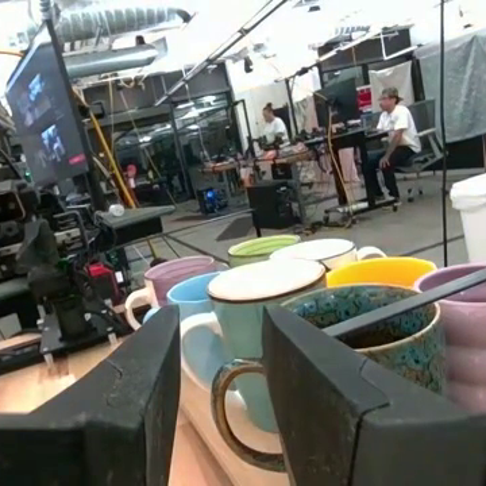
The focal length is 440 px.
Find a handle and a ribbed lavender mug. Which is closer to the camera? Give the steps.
Handle: pixel (366, 254), depth ≈ 42.5 cm
Ribbed lavender mug: pixel (177, 270), depth ≈ 52.8 cm
Depths: 42.5 < 52.8
Answer: handle
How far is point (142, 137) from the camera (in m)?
5.202
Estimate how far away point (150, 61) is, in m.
5.238
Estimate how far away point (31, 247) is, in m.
0.566
